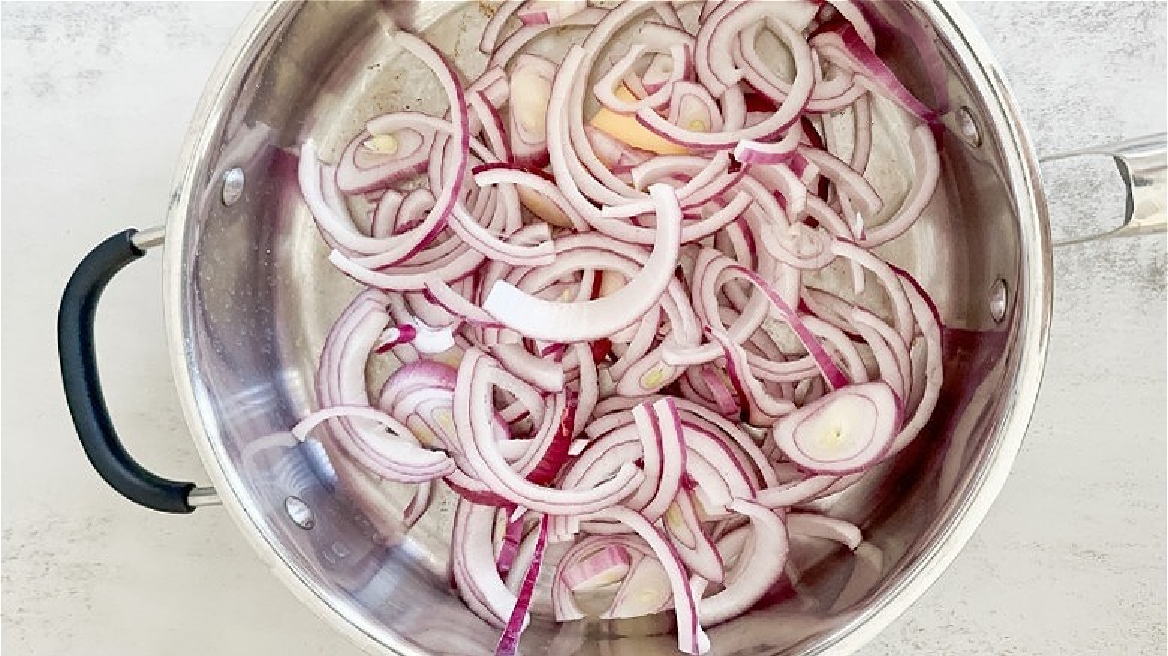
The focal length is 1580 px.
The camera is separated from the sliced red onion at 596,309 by 56.6 centimeters.
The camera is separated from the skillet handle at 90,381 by 53.0 centimeters.
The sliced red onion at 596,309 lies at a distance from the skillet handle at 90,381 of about 17.6 centimeters.
